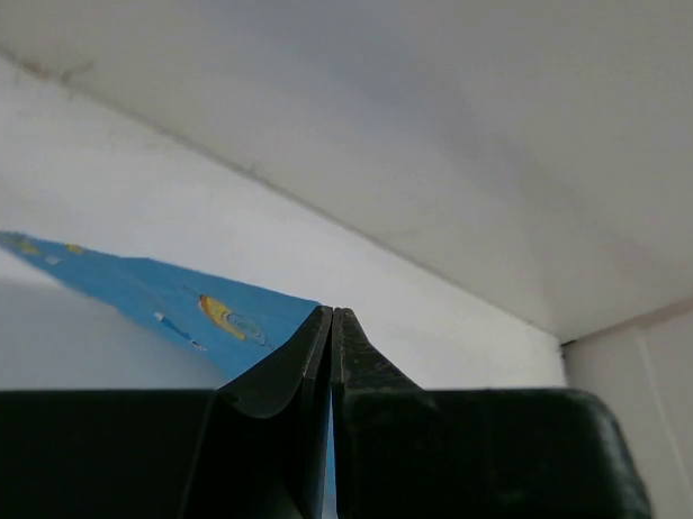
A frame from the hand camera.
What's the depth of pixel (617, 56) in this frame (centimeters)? That's 45.4 centimeters.
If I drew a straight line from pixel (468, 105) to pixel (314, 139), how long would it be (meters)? That's roughly 0.195 meters.
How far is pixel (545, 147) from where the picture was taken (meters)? Pixel (545, 147) sits about 0.555 meters away.
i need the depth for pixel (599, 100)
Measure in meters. 0.495 meters or so.
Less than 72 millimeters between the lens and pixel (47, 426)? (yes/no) Yes
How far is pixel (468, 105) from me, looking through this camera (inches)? 20.2 inches, roughly.
